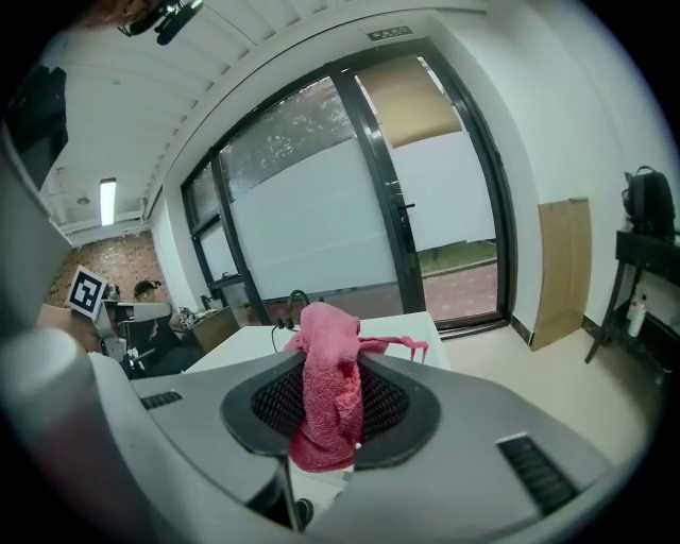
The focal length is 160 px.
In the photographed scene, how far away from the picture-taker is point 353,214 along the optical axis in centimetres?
116.0

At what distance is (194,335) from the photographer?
1.033 m

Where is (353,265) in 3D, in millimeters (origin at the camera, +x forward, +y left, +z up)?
(1280, -123, 50)

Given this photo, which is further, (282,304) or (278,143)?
(282,304)

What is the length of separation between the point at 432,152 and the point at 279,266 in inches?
61.93

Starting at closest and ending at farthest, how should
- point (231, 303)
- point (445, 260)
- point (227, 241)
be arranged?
1. point (445, 260)
2. point (227, 241)
3. point (231, 303)

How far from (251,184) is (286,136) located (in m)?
0.556

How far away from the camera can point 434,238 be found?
104.9 cm

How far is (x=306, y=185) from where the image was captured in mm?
1189

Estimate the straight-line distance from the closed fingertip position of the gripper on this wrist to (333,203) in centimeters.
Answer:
121.5

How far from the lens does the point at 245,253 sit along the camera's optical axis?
158.0 centimetres

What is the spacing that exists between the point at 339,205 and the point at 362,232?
270 mm

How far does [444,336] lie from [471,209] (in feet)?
3.292

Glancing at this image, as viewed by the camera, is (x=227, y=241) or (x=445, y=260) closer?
(x=445, y=260)

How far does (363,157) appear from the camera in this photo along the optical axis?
1011 millimetres

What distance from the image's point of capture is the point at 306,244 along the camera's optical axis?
134.4 cm

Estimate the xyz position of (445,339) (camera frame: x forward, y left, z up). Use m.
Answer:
(1.131, -0.897, -0.568)

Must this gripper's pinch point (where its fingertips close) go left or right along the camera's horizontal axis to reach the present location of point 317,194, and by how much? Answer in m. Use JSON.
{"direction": "left", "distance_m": 0.156}

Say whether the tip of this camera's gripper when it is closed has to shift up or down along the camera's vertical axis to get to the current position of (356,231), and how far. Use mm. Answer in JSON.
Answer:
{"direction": "up", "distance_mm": 359}

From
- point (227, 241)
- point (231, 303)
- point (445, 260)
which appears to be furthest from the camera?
point (231, 303)

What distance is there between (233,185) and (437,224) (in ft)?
6.360

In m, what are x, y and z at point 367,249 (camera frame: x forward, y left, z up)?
(1.210, -0.223, 0.170)

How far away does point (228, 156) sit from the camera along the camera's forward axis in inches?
51.89

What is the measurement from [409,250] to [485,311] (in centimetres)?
91.6

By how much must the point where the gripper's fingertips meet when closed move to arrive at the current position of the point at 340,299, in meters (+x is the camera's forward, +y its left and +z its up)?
(1.306, -0.030, -0.194)

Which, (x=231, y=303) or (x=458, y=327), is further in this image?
(x=231, y=303)

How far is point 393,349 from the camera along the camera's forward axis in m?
0.773
